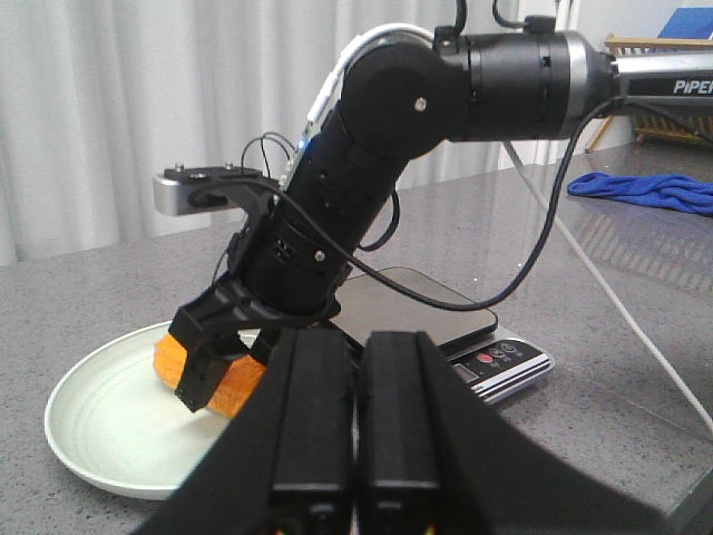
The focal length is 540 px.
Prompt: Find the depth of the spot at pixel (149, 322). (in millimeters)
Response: 528 mm

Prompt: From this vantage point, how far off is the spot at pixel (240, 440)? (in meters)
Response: 0.078 m

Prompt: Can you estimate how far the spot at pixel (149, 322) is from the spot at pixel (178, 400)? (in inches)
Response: 5.6 in

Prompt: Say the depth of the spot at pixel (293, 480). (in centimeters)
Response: 7.2 cm

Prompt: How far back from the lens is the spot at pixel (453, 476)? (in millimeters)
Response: 73 mm

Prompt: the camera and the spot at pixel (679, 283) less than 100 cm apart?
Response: yes

